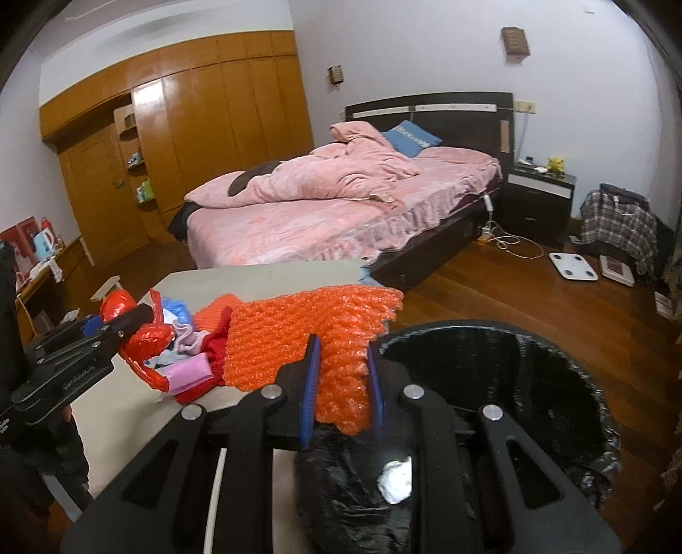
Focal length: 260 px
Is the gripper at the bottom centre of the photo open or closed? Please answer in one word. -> Open
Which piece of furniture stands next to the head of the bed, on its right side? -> A dark nightstand stands next to the head of the bed.
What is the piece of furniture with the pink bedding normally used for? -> Sleeping or resting
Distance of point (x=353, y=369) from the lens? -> 0.100 metres.
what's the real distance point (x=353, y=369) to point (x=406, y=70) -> 2.713 metres.
